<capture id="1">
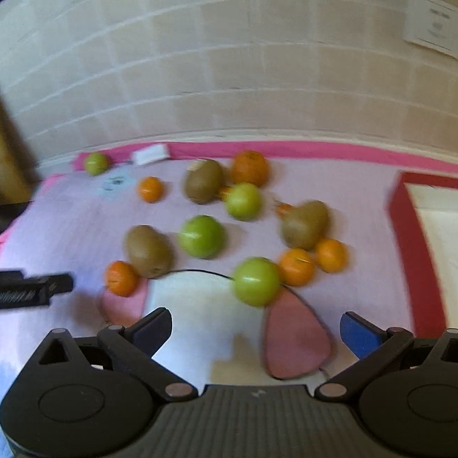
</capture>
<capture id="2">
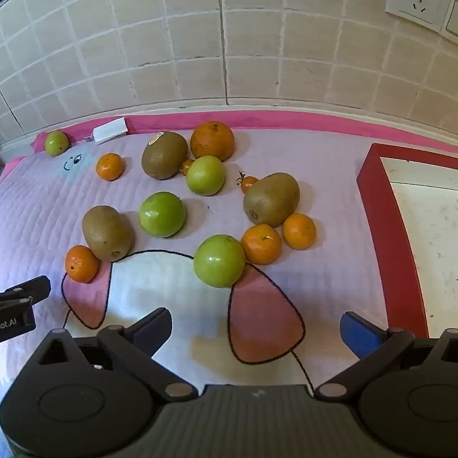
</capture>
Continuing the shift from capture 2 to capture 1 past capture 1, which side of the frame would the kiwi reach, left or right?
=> left
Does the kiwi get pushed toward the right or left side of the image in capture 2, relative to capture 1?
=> right
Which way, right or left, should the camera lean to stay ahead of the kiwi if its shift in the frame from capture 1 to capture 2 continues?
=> right
